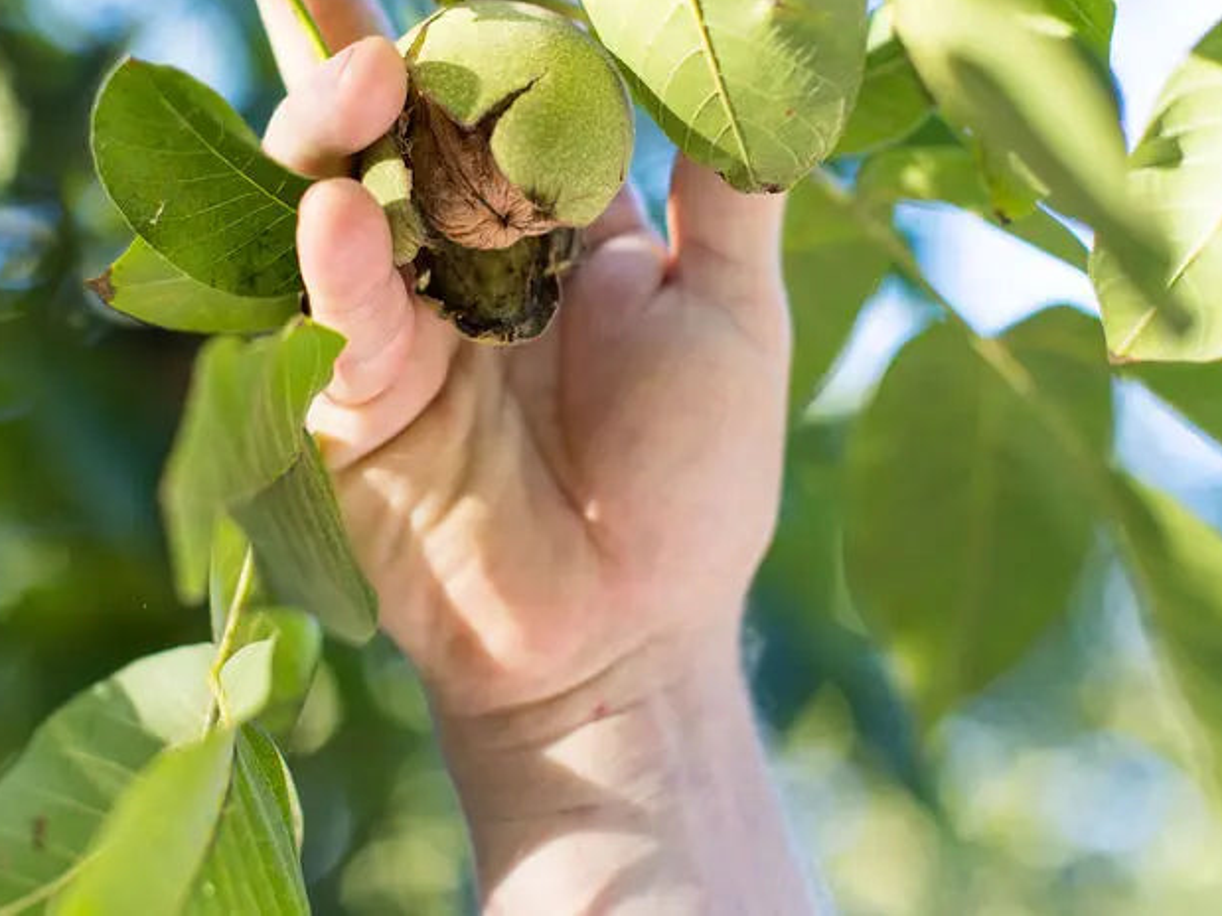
is the green walnut husk at (x=498, y=160) thinner than 10 cm across
(Y/N) Y
Which is closer to the camera if you compare the green walnut husk at (x=498, y=160) and the green leaf at (x=980, y=28)? the green leaf
